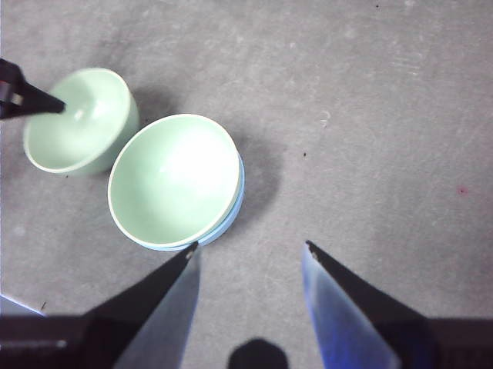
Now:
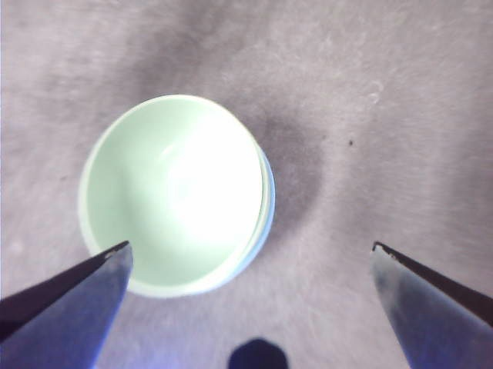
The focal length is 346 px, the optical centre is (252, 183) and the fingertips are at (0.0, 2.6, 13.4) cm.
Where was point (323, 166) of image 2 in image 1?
[283, 170]
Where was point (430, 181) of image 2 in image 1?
[360, 182]
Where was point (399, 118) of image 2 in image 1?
[340, 137]
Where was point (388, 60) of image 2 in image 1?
[335, 96]
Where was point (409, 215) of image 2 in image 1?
[343, 207]
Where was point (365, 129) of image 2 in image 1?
[315, 145]
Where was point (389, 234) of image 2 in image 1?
[328, 220]
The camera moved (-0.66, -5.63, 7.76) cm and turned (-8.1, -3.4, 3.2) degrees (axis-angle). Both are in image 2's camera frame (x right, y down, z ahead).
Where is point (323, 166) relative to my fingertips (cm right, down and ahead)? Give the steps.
Same point in image 1: (283, 170)
Lens distortion: small
Without the rotation = (283, 170) rotated by (8.1, 3.4, -3.2) degrees = (302, 118)
Shift in y = 118 - 166 = -48 px
Pixels from centre = 118 - 183 = -65 px
Depth = (focal length * move down - pixels from centre * move ahead) / shift = (346 * (-5.63) - (-65) * 7.76) / (-48) = (-1947.98 - (-504.4)) / (-48) = -1443.58 / (-48) = 30.1 cm
Right of the camera = (x - centre x) * depth / focal length = (323 - 252) * 30.1 / 346 = 6.2 cm
Down from the camera = (y - centre y) * depth / focal length = (166 - 183) * 30.1 / 346 = -1.5 cm
Offset = (right, down, depth) - fingertips = (6.2, -1.5, 30.1) - (0.0, 2.6, 13.4) = (6.2, -4.1, 16.7) cm
Between the fingers? no
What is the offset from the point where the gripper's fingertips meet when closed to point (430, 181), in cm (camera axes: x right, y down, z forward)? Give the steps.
Same point in image 1: (360, 182)
Lens distortion: small
Without the rotation = (360, 182) rotated by (8.1, 3.4, -3.2) degrees = (383, 125)
Shift in y = 125 - 181 = -56 px
Pixels from centre = 125 - 183 = -58 px
Depth = (focal length * move down - pixels from centre * move ahead) / shift = (346 * (-5.63) - (-58) * 7.76) / (-56) = (-1947.98 - (-450.08)) / (-56) = -1497.9 / (-56) = 26.7 cm
Right of the camera ~ 13.5 cm
Down from the camera ~ -0.2 cm
Offset = (right, down, depth) - fingertips = (13.5, -0.2, 26.7) - (0.0, 2.6, 13.4) = (13.5, -2.8, 13.3) cm
Between the fingers? no
